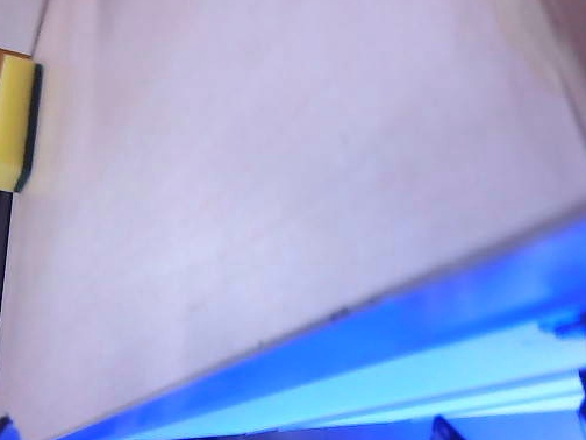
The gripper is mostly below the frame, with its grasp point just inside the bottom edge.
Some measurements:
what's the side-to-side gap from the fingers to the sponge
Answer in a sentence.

Relative to the jaws, the side-to-side position of the sponge is 21.8 centimetres to the left.

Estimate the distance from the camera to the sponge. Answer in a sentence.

Looking through the camera, the sponge is about 44.8 centimetres away.

